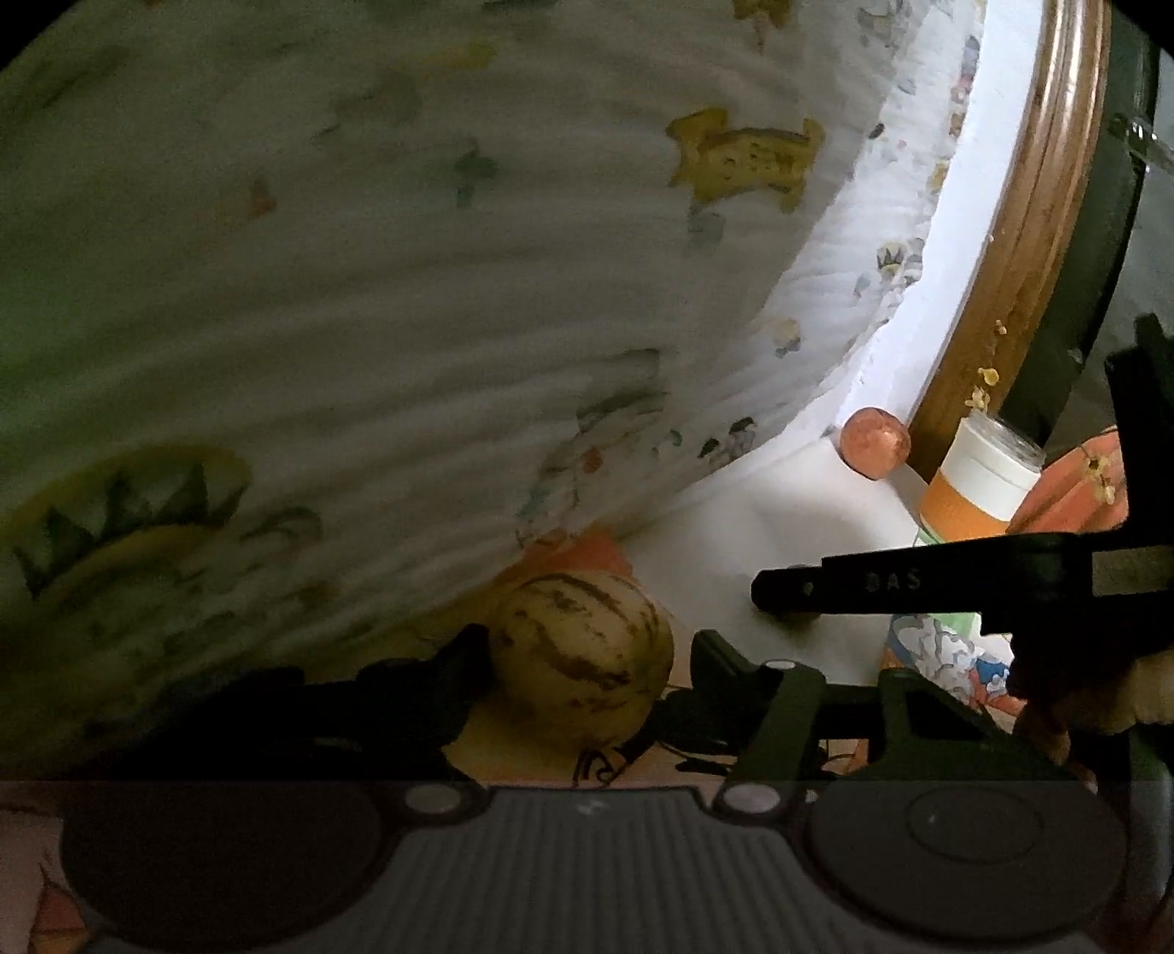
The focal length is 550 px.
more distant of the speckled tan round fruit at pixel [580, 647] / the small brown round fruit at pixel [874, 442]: The small brown round fruit
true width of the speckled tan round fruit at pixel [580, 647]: 1.9 in
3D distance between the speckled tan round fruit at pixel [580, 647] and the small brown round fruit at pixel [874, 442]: 15.0 in
